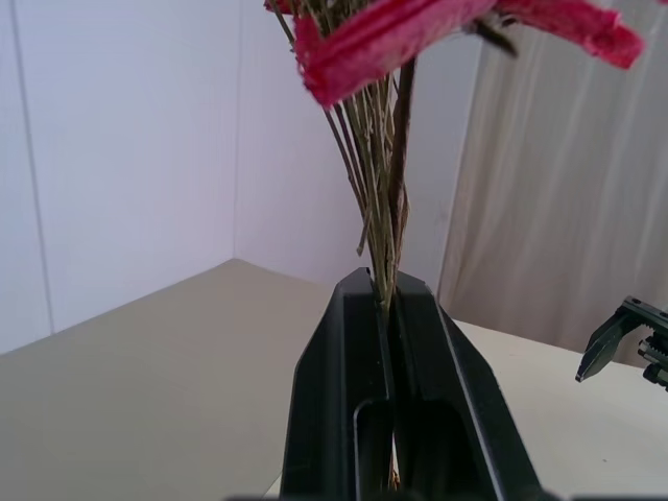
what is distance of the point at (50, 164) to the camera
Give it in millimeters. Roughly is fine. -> 527
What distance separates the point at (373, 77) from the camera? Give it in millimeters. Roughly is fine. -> 64
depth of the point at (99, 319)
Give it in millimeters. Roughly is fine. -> 617
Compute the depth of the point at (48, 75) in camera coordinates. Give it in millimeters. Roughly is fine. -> 502
